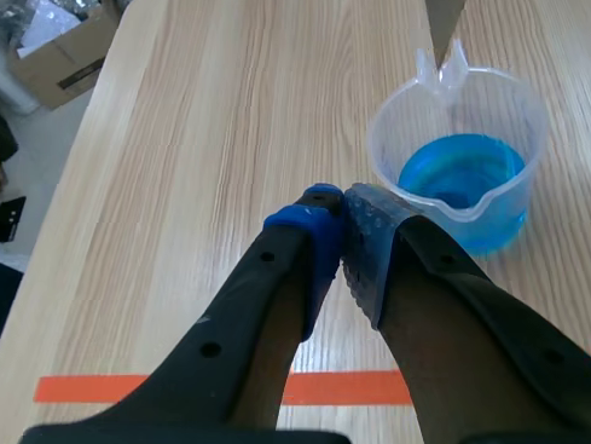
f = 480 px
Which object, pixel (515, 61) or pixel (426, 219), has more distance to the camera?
pixel (515, 61)
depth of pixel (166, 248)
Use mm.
about 398 mm
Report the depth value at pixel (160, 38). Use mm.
about 577 mm
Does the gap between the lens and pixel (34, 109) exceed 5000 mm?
no
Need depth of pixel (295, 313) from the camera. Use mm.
about 97 mm
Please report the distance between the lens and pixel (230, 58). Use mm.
about 503 mm
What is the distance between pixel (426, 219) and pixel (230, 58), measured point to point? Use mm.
about 448 mm
